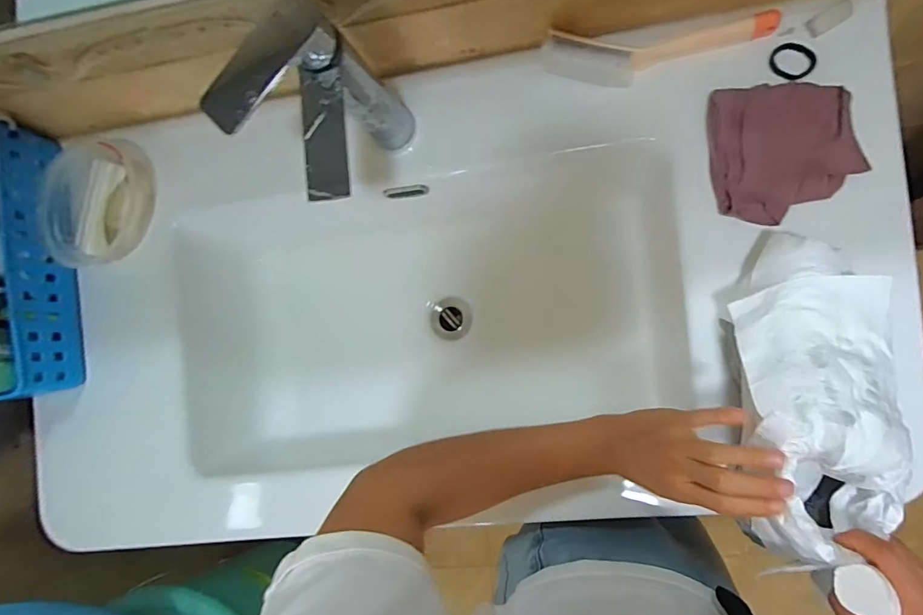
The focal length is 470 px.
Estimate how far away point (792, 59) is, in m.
0.47
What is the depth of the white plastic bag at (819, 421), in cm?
38.7
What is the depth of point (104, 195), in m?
0.54
